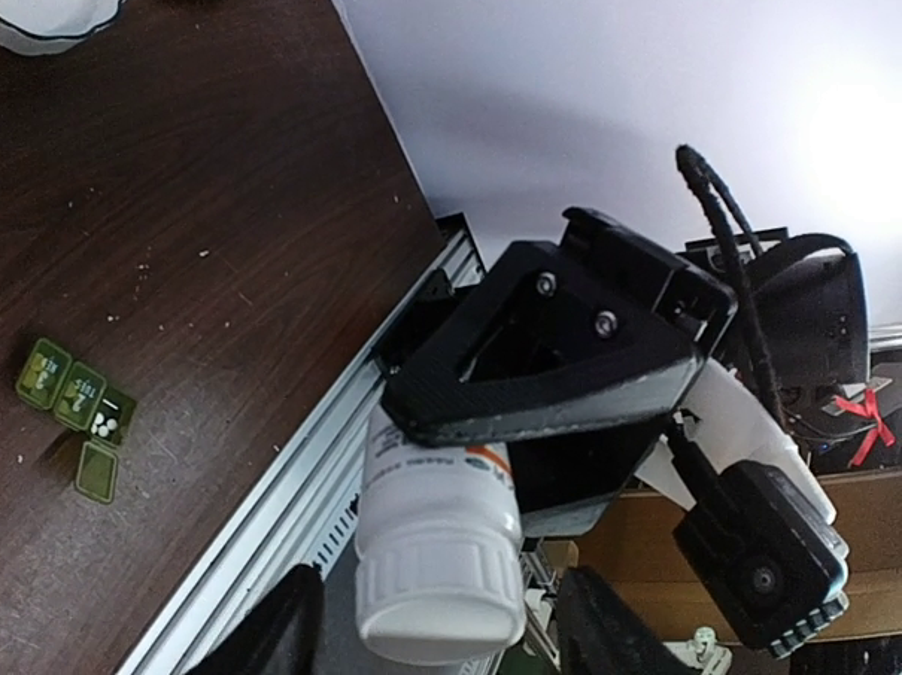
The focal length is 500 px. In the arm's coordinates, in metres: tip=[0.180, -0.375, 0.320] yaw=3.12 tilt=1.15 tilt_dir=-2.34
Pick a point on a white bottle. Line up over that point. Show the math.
White bottle: pixel (440, 584)
Where the gripper would land: (55, 487)
Offset right in the image: about -0.022 m (measured parallel to the ground, though from here the point appears right of the landing spot)
Offset up in the image: about 0.007 m (measured parallel to the ground, though from here the point appears below the landing spot)
Image right, in the arm's axes = (cos(yaw), sin(yaw)) = (cos(3.12), sin(3.12)) = (-1.000, 0.022)
Image up, in the arm's axes = (-sin(yaw), cos(yaw)) = (-0.022, -1.000)
Move = offset right * image right + offset up * image up = -0.022 * (-1.000, 0.022) + 0.007 * (-0.022, -1.000) = (0.022, -0.007) m
Target = tip + move = (0.180, -0.375) + (0.022, -0.007) = (0.202, -0.382) m
Distance to move = sqrt(0.022^2 + (-0.007)^2) = 0.023 m
Lined up already (within 0.02 m)? 0.023 >= 0.02, so no
